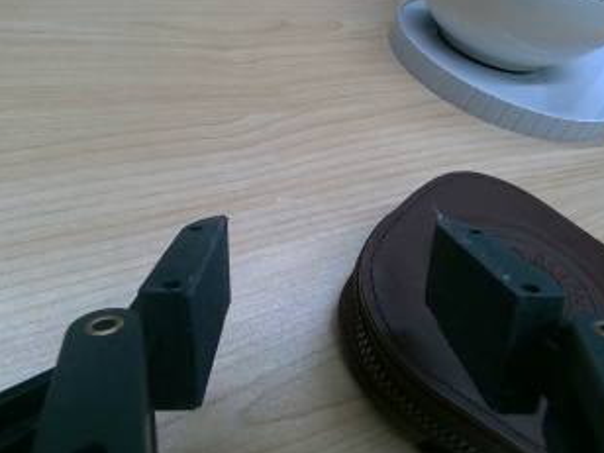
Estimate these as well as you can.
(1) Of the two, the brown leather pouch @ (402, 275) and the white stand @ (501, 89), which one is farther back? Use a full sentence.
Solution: Looking at the brown leather pouch @ (402, 275) and the white stand @ (501, 89), the one further back is the white stand.
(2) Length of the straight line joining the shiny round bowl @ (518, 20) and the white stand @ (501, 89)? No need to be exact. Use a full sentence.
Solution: A straight line from the shiny round bowl @ (518, 20) to the white stand @ (501, 89) would be 4 centimetres long.
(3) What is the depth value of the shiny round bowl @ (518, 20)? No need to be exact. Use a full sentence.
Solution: The range from the camera to the shiny round bowl @ (518, 20) is 24 centimetres.
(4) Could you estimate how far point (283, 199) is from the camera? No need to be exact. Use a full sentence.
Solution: Point (283, 199) is at a depth of 18 centimetres.
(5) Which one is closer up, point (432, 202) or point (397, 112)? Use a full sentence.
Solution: Looking at point (432, 202) and point (397, 112), what sits nearer the lens is point (432, 202).
